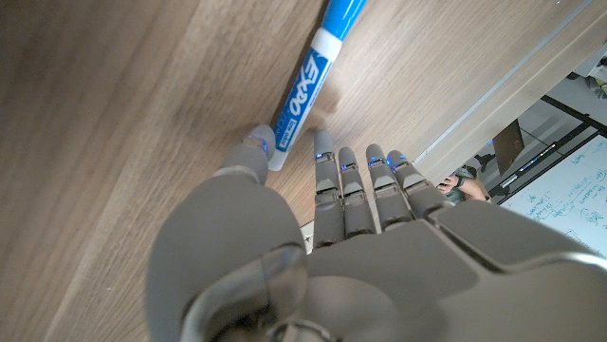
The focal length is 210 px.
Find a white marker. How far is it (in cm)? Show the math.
Location: (308, 77)
Edge pixels: (298, 75), (321, 87)
Apparent size = sqrt((321 - 298)^2 + (87 - 75)^2) = 26 px
True size: about 1.5 cm
Distance from the camera = focal length * true size / apparent size = 210 * 1.5 / 26 = 12.1 cm
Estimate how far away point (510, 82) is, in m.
0.310
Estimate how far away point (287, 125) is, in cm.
13.6
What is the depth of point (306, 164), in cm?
19.9
